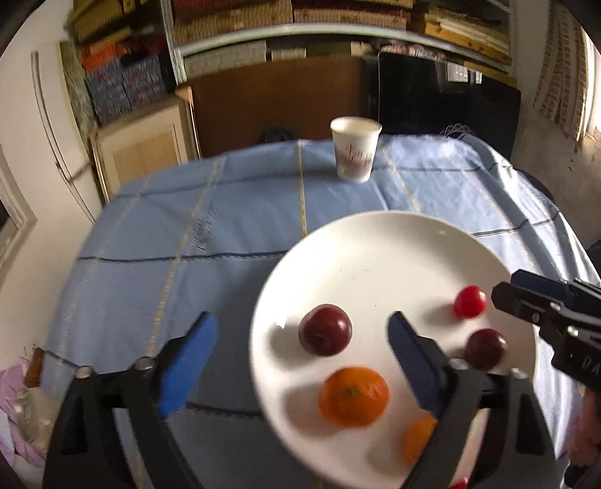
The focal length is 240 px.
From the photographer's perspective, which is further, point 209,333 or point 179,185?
point 179,185

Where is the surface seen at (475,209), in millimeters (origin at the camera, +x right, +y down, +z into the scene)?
(270, -57, 297)

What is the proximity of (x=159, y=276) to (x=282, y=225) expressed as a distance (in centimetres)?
16.6

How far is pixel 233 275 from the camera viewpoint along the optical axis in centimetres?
24.8

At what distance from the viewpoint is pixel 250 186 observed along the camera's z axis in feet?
1.20

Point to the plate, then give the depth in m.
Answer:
(382,244), 0.242 m

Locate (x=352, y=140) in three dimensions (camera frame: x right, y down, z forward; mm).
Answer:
(71, -141, 300)

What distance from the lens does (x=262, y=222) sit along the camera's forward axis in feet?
1.00

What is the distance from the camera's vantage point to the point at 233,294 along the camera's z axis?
23.2 cm

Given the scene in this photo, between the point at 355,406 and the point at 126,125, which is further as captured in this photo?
the point at 126,125

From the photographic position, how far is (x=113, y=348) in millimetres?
186

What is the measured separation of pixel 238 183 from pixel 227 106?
837 mm

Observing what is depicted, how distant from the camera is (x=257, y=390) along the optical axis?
0.13 metres

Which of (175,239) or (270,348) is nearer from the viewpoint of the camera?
(270,348)

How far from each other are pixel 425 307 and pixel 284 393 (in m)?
0.14

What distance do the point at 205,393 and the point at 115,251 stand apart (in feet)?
0.86

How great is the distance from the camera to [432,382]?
0.06m

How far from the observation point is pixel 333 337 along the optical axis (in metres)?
0.16
